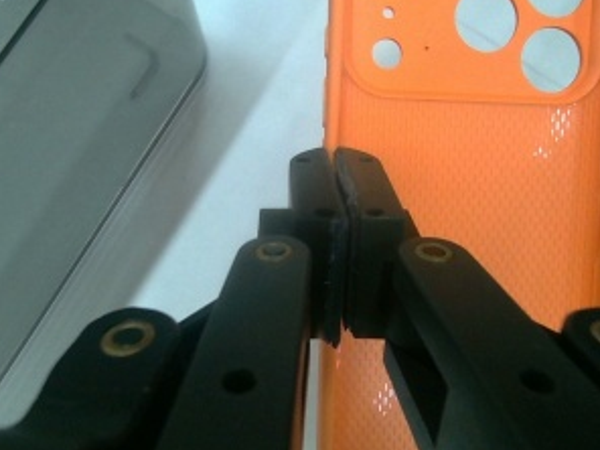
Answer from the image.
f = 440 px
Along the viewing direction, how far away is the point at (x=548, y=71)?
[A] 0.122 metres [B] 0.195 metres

B

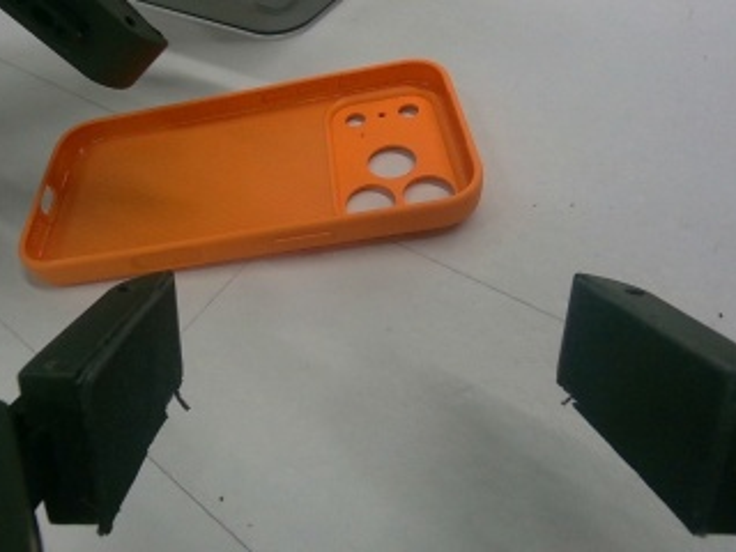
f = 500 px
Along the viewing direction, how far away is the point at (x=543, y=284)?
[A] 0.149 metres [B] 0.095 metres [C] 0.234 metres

A

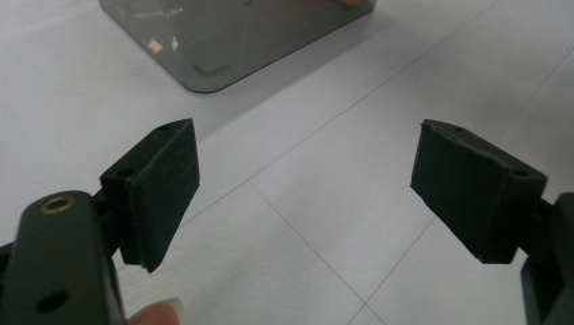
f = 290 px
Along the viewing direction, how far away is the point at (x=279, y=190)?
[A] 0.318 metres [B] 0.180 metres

B

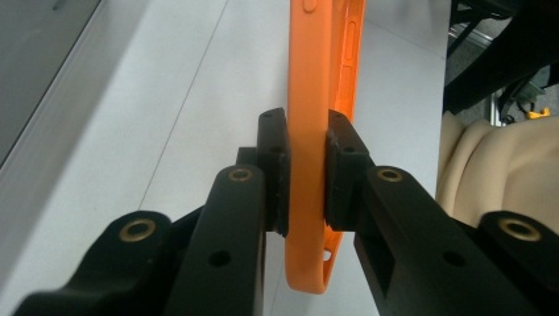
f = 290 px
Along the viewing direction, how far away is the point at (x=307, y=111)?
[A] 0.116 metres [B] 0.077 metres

B

